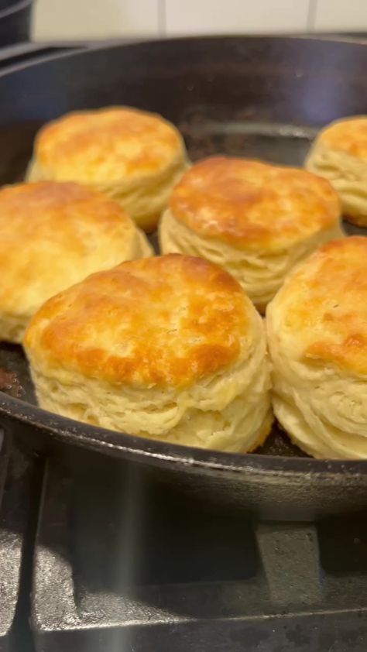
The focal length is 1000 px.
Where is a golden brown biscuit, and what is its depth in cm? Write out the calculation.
Location: (157, 355)
Endpoints: (29, 327), (269, 378)
Apparent size = sqrt((269 - 29)**2 + (378 - 327)**2) = 245 px
Physical size ~ 7.2 cm
Distance from the camera = focal length * physical size / apparent size = 1000 * 7.2 / 245 = 29.4 cm
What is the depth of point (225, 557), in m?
0.306
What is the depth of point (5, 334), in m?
0.343
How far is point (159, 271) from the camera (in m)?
0.318
